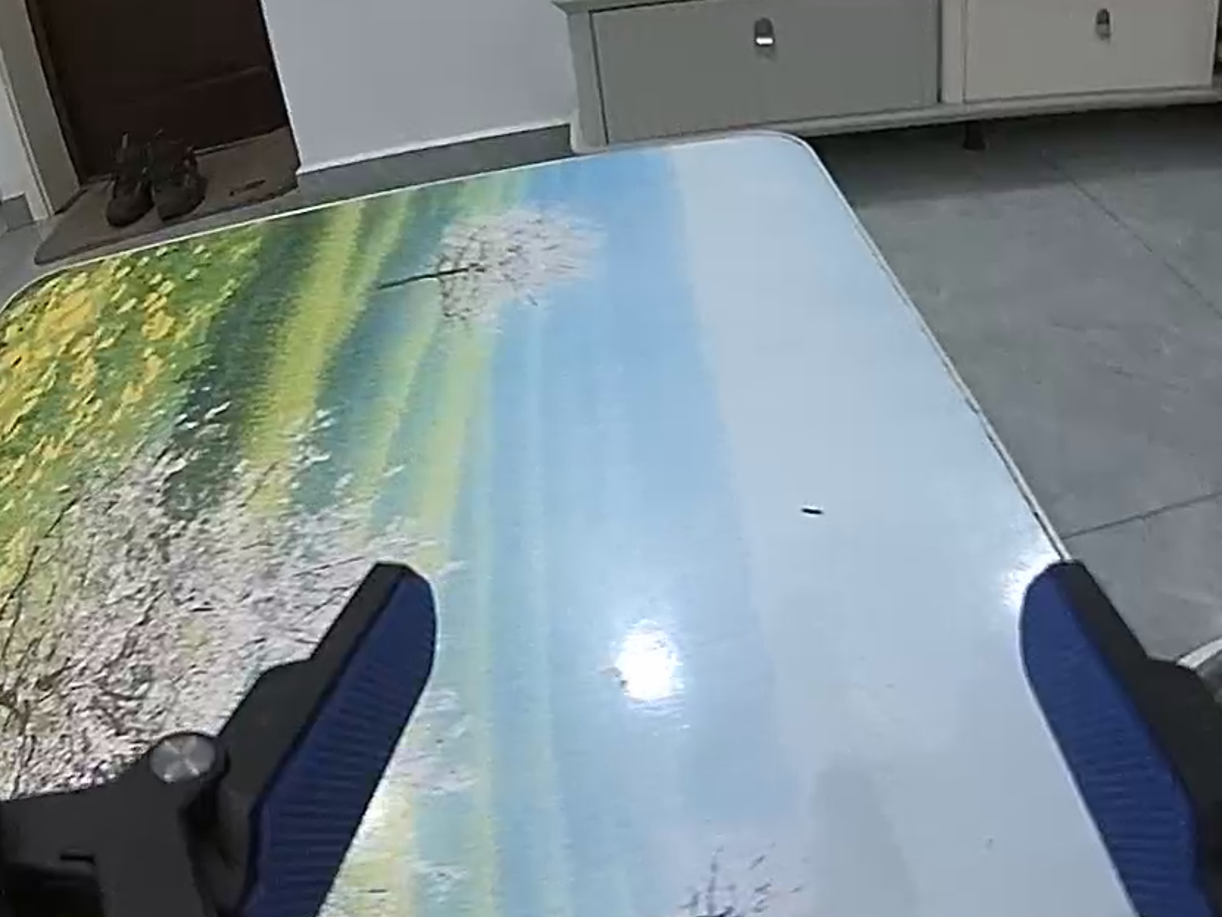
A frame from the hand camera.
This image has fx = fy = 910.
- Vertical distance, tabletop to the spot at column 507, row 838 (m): 0.000
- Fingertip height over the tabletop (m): 0.115
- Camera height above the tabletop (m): 0.215
